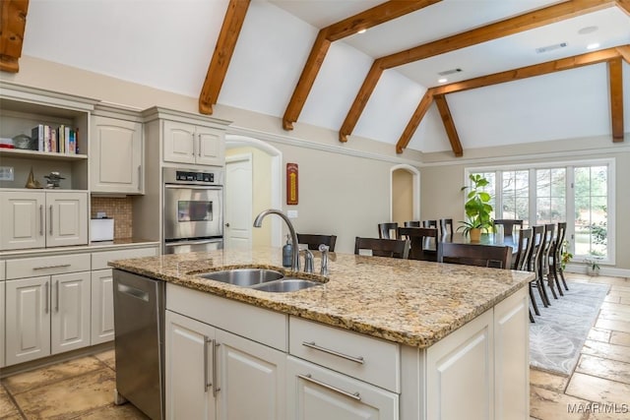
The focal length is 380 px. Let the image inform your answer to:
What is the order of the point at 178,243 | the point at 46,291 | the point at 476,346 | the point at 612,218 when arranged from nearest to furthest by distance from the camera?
the point at 476,346 → the point at 46,291 → the point at 178,243 → the point at 612,218

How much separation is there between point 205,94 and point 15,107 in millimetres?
1827

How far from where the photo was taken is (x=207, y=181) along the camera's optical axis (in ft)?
13.5

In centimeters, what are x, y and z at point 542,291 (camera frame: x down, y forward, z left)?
(102, 469, -285)

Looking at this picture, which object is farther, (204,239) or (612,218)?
(612,218)

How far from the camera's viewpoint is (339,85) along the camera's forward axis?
19.0 ft

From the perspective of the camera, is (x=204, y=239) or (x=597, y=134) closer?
(x=204, y=239)

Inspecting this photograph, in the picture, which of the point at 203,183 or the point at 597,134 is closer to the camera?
the point at 203,183

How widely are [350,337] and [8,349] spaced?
306cm

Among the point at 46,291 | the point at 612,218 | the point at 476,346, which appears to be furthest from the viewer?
the point at 612,218

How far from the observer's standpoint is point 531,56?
5.71 meters

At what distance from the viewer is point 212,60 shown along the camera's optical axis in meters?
4.23

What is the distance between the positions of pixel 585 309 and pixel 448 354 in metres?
4.43

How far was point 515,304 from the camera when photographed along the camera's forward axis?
1781mm

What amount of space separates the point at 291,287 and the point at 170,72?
3.23 m

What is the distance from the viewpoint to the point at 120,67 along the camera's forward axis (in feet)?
12.4

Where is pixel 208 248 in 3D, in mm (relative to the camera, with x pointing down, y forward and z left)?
(422, 4125, 1175)

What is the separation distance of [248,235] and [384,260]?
4.00 metres

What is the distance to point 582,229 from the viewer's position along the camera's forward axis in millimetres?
7090

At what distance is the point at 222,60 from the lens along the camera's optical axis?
4.15 metres

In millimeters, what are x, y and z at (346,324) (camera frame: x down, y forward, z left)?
(351, 1154, -98)

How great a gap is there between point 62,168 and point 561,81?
7.38 m

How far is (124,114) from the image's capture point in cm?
371
